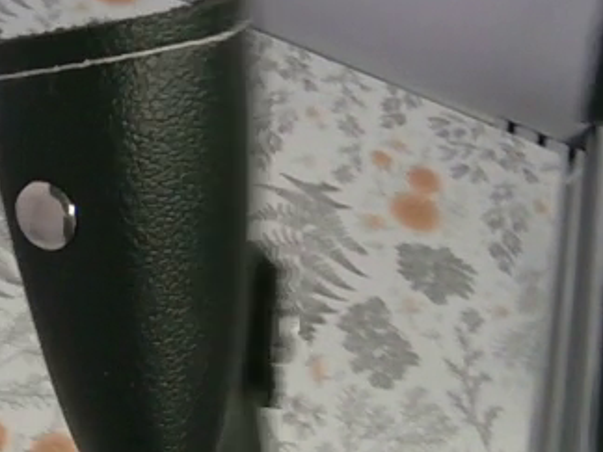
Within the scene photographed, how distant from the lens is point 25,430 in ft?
1.437

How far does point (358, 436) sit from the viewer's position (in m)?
0.512

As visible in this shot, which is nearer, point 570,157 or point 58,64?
point 58,64

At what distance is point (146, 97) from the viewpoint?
0.240ft

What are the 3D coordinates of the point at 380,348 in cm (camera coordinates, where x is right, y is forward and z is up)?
(5.1, 56.4, -8.4)

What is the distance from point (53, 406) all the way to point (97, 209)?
417 millimetres

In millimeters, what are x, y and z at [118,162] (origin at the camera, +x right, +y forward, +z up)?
(-17, 73, 6)

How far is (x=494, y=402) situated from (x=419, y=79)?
35.5 cm

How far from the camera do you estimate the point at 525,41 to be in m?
0.801

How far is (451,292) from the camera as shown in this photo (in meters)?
0.620

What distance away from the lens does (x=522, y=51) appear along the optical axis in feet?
2.644

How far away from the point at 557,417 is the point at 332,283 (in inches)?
6.87

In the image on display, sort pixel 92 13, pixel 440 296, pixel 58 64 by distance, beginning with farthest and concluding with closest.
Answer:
pixel 92 13, pixel 440 296, pixel 58 64

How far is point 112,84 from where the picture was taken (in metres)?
0.072

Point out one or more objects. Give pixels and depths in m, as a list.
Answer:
- card holder (144, 255): 0.075 m

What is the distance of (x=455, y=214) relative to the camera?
681mm

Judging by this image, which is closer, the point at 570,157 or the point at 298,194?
the point at 298,194
